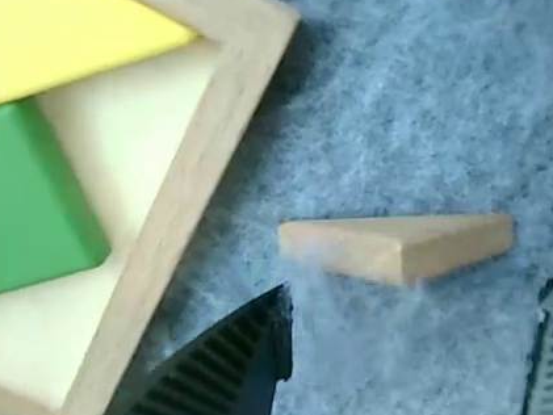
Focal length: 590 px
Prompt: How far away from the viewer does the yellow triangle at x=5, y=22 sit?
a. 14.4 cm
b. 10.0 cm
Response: b.

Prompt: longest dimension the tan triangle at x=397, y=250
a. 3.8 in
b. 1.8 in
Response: b.

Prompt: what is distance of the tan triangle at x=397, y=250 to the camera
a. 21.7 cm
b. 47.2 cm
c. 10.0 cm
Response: c.

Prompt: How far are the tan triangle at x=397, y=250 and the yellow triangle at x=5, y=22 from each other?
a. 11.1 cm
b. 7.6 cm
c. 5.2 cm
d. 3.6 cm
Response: b.

